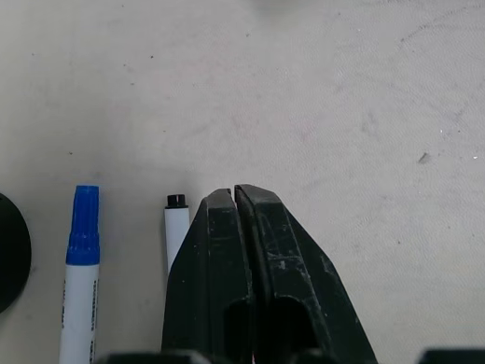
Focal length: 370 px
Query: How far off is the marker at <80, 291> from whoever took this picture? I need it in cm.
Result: Looks like 13 centimetres.
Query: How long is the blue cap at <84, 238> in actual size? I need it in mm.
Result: About 29 millimetres, I think.
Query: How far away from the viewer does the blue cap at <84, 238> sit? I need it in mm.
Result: Maybe 134 millimetres.
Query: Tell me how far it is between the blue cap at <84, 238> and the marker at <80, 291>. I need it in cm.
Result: approx 2 centimetres
